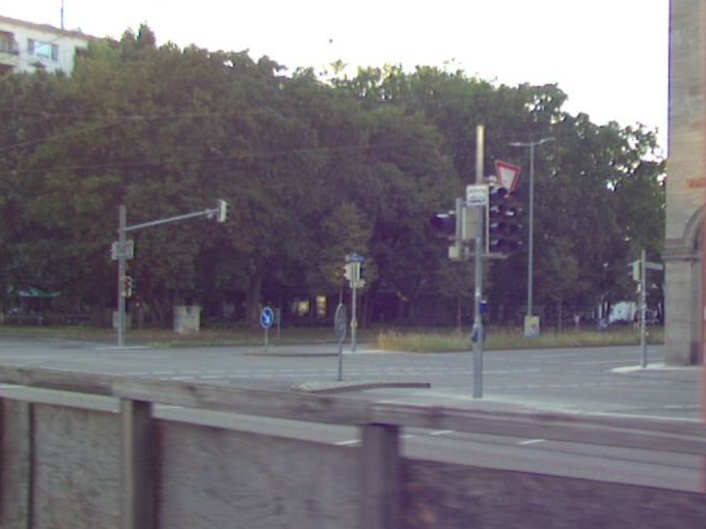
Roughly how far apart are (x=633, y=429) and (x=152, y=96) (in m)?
46.5

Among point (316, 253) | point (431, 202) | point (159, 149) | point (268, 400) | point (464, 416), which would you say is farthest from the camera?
point (431, 202)

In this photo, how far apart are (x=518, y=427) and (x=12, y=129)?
150ft

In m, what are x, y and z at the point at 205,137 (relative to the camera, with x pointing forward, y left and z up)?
(53.43, 7.37, 6.19)

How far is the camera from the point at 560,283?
235 feet

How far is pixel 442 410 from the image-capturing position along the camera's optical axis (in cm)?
1560

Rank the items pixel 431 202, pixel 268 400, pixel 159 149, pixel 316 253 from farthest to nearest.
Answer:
1. pixel 431 202
2. pixel 316 253
3. pixel 159 149
4. pixel 268 400

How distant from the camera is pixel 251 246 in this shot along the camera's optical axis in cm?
5518

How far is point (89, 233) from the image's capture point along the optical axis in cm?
5182

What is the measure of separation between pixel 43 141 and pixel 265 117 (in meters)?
12.0

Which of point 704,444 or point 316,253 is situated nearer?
point 704,444

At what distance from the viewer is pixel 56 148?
53.7 meters

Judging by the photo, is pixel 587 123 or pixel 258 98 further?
pixel 587 123

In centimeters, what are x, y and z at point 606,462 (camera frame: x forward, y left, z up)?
(1032, -259, -196)

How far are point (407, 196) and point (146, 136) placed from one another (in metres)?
16.6

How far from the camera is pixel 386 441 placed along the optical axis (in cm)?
1188

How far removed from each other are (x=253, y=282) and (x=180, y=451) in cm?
5234

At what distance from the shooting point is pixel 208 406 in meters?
16.4

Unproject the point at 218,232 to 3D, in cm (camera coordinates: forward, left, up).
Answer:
(5426, 681, 156)

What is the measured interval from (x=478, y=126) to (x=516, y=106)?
345 centimetres

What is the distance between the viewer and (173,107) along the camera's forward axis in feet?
193

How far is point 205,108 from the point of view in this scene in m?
54.4

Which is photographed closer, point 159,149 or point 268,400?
point 268,400
